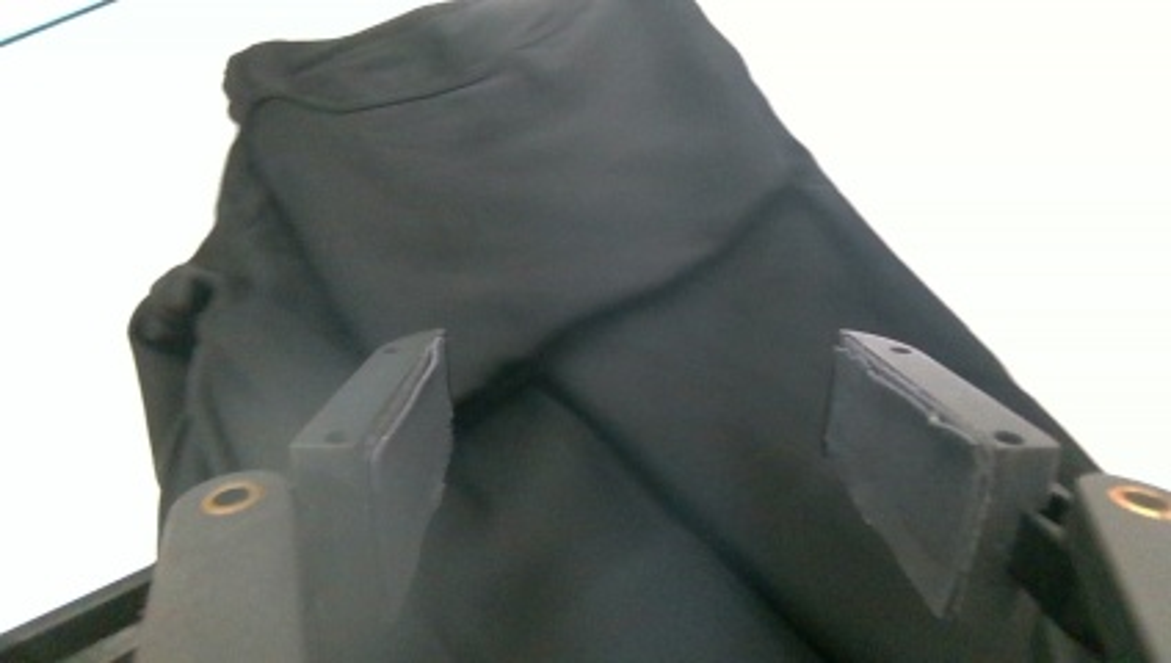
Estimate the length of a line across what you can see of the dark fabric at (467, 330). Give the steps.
Real span ≈ 21.3 cm
Edge pixels: (133, 330), (965, 330)
Apparent span = 965 − 133 = 832 px
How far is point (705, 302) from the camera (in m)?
0.16
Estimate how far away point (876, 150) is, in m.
0.19
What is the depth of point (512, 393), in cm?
14.3
